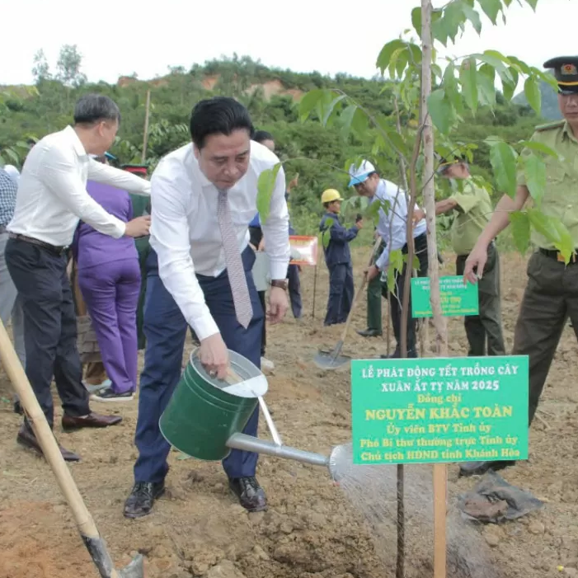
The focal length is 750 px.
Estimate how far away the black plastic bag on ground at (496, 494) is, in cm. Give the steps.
Endpoints: (458, 503), (543, 503)
Actual size ≈ 35.7 cm
Apparent size = 543 - 458 = 85 px
Distance from the camera = focal length * actual size / apparent size = 750 * 35.7 / 85 = 315.0 cm
